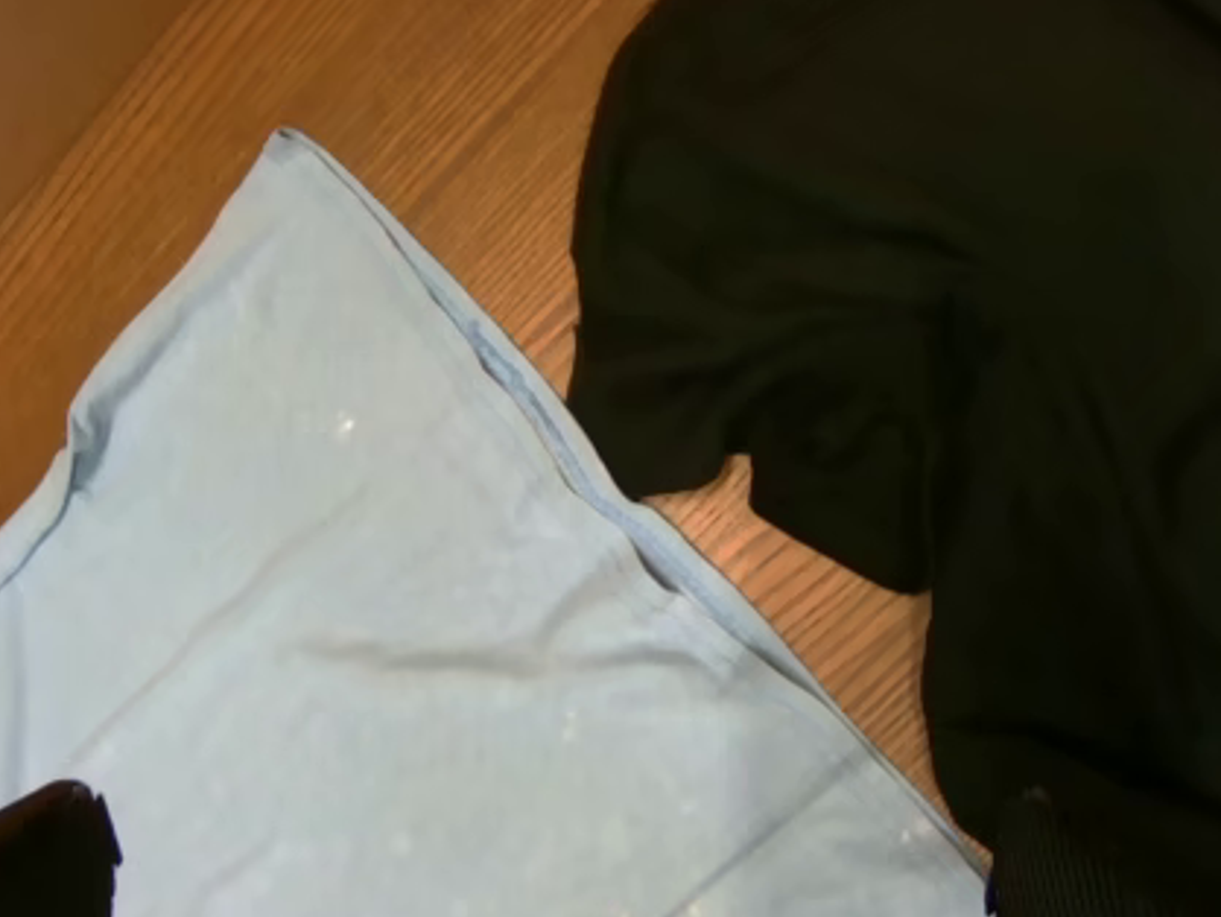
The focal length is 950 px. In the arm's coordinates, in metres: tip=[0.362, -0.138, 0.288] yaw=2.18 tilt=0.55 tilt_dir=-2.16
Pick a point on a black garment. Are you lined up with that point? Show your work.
Black garment: at (1038, 226)
Where the gripper would land: (716, 629)
Error right in the image ≈ 0.122 m
Error up in the image ≈ 0.152 m
Image right, in the arm's axes = (cos(yaw), sin(yaw)) = (cos(2.18), sin(2.18)) = (-0.572, 0.820)
Image up, in the arm's axes = (-sin(yaw), cos(yaw)) = (-0.820, -0.572)
Move = error right * image right + error up * image up = 0.122 * (-0.572, 0.820) + 0.152 * (-0.820, -0.572) = (-0.194, 0.013) m
New position = tip + move = (0.362, -0.138) + (-0.194, 0.013) = (0.168, -0.125) m
Distance to move = sqrt((-0.194)^2 + 0.013^2) = 0.194 m
Lined up (within 0.02 m)? 0.194 >= 0.02, so no
